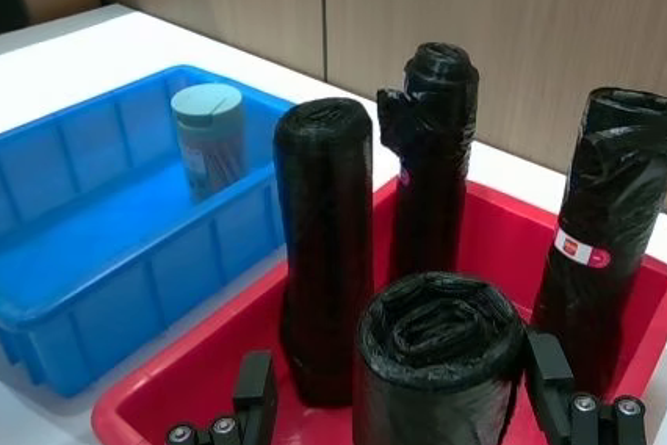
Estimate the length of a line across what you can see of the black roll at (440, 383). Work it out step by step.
True size ≈ 4.6 cm
Edge pixels: (357, 378), (517, 389)
Apparent size = √((517 − 357)² + (389 − 378)²) = 160 px
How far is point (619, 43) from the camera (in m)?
0.452
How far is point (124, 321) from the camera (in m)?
0.331
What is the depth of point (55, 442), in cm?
30.6
